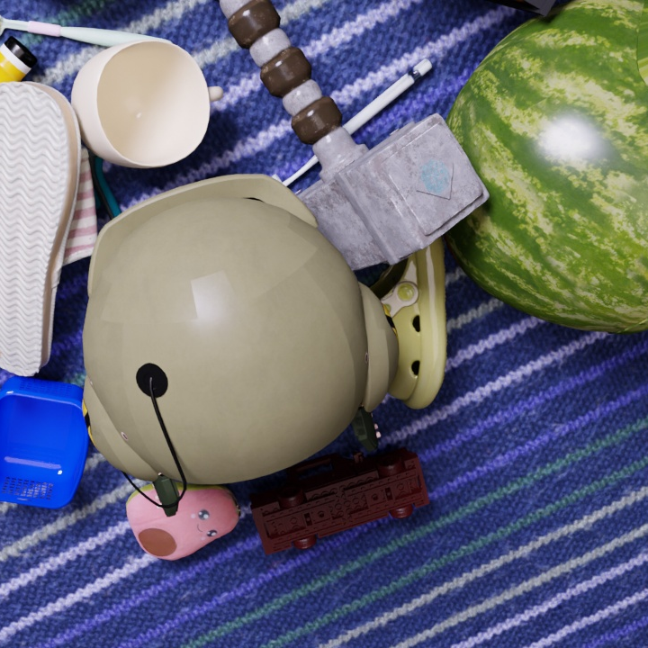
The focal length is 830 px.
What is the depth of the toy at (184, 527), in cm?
82.4
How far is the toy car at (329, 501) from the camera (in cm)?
82.8
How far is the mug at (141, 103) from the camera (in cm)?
67.2
